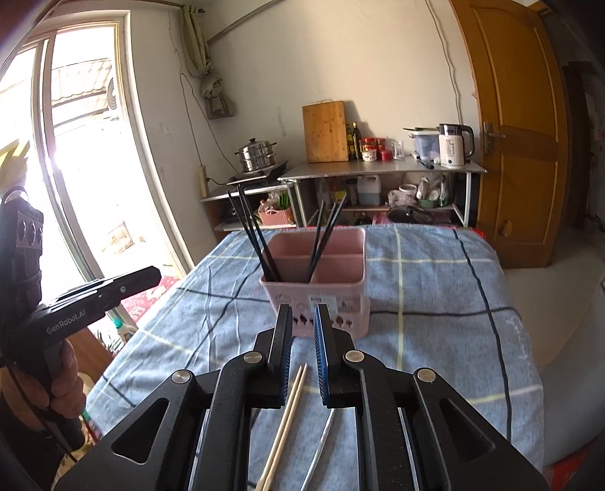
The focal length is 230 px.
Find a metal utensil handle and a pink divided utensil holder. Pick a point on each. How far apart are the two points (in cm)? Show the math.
Metal utensil handle: at (321, 445), depth ≈ 20.2 cm
Pink divided utensil holder: at (321, 298), depth ≈ 30.9 cm
Offset in the image plane ≈ 16.3 cm
Depth offset = 30.9 - 20.2 = 10.7 cm
Distance = sqrt(offset in the image plane^2 + depth offset^2) = sqrt(16.3^2 + 10.7^2) = 19.5 cm
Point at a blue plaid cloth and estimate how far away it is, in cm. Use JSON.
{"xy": [435, 320], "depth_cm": 31.7}
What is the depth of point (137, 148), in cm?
110.4
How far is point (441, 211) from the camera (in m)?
1.354
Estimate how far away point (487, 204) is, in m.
1.056
